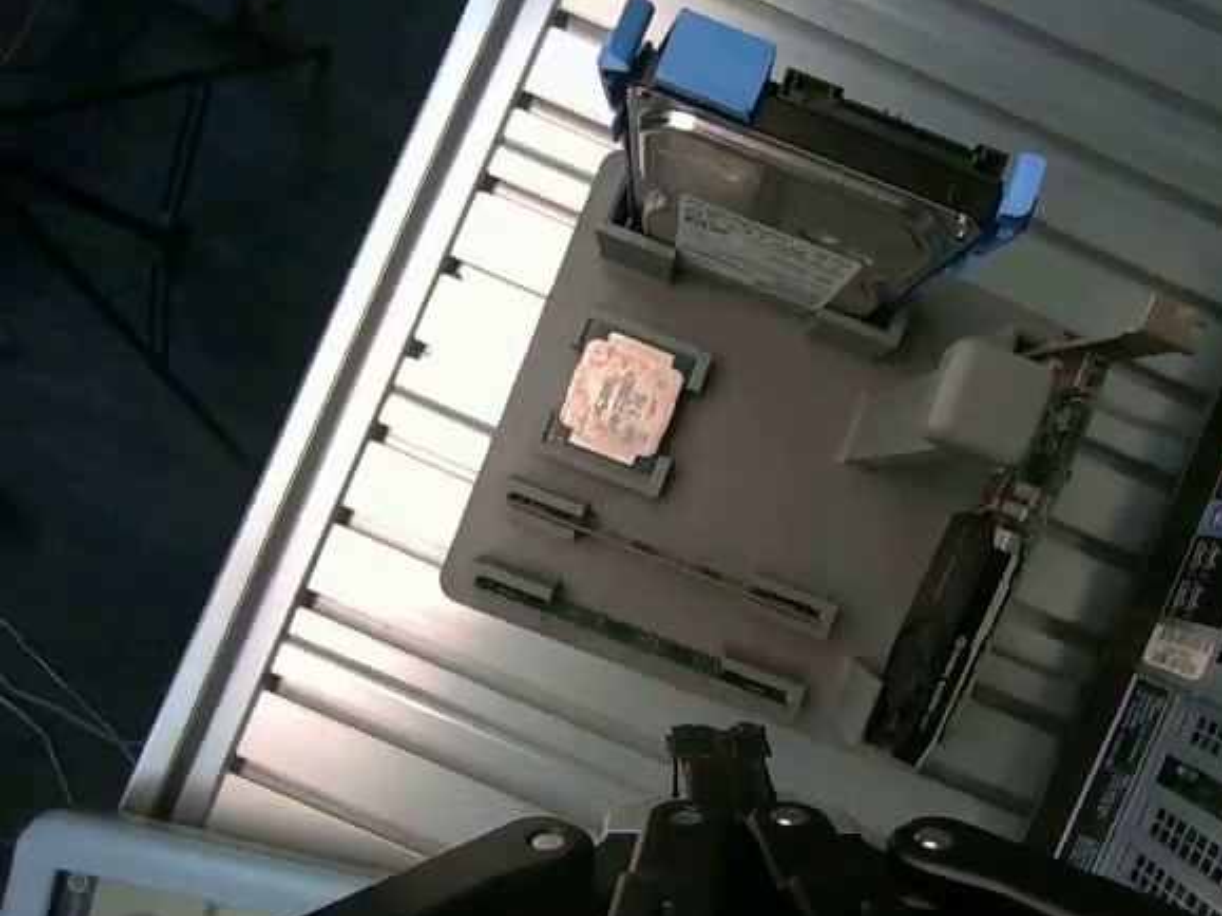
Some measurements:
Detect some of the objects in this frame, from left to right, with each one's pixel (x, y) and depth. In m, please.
computer processor: [623, 391]; 0.344 m
gray plastic tray: [756, 484]; 0.357 m

